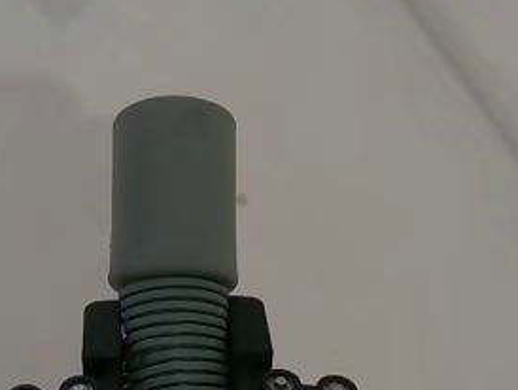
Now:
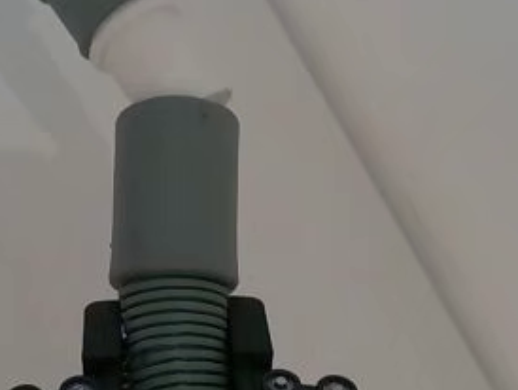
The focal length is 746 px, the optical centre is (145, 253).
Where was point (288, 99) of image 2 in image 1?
out of view
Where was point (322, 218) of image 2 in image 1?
out of view
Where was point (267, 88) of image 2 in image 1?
out of view
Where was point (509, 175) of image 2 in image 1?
out of view
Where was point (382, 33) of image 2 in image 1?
out of view
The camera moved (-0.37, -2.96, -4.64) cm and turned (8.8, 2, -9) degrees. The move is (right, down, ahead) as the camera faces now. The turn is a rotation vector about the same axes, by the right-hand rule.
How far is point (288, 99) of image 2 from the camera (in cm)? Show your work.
Same point in image 1: out of view, so can't triangulate
Depth by eye: about 36.9 cm
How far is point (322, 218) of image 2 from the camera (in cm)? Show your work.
Same point in image 1: out of view, so can't triangulate
Depth by eye: about 34.5 cm
